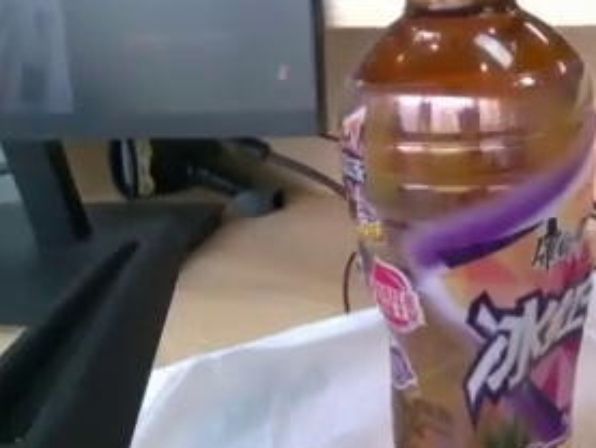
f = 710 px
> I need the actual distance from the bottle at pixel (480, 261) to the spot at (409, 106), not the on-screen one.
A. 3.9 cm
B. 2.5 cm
A
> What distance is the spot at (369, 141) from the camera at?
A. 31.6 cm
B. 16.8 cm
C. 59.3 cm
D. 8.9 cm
B
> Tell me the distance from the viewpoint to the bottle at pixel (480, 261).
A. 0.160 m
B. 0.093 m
A
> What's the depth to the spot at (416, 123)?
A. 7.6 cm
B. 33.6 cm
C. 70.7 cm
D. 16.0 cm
D
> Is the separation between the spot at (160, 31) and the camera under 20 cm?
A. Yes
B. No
B
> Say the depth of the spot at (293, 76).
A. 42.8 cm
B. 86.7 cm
A
